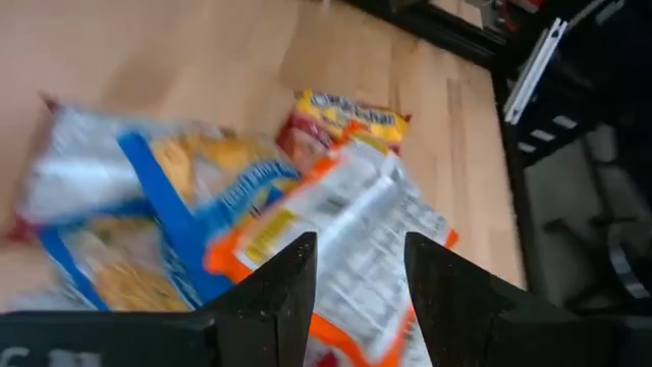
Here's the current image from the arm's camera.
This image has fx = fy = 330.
Q1. Estimate the camera's range to the blue-yellow packet at (214, 178).
A1. 21.5 centimetres, roughly.

Q2. From the fingertips, how far forward (along the gripper axis) is the orange-and-white packet at (354, 203)?
A2. I'd say 9.5 centimetres.

Q3. How far must I translate sideways so my jaws align with the blue-yellow packet at (214, 178)?
A3. Best guess: 8.5 centimetres left.

